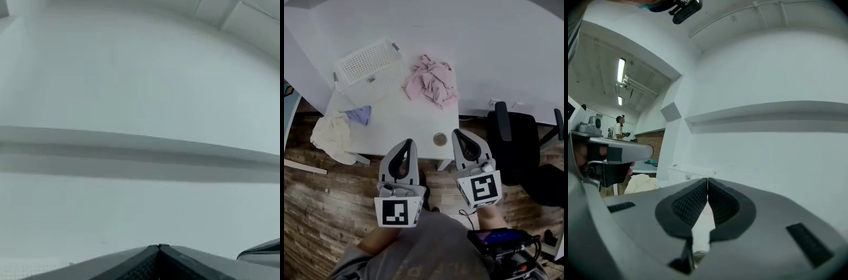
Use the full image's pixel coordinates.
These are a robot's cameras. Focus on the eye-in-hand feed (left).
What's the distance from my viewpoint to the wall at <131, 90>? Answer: 80.1 centimetres
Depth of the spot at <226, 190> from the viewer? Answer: 81.0 centimetres
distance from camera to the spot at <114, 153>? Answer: 78.9 centimetres
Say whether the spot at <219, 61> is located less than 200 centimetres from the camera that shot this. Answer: yes
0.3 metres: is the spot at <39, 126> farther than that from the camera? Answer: yes
